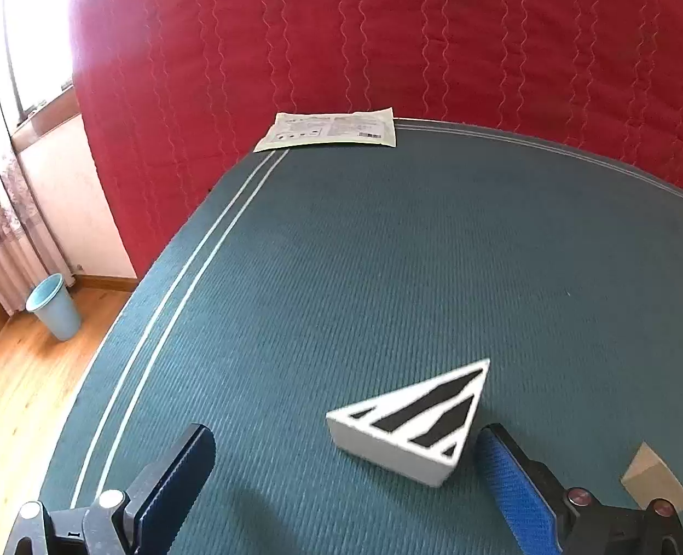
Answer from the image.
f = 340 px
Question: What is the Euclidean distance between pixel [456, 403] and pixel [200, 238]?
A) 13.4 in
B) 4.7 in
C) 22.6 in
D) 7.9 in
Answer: D

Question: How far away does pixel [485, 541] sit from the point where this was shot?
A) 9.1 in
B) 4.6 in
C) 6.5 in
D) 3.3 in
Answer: D

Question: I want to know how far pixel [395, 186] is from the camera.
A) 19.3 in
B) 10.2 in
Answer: B

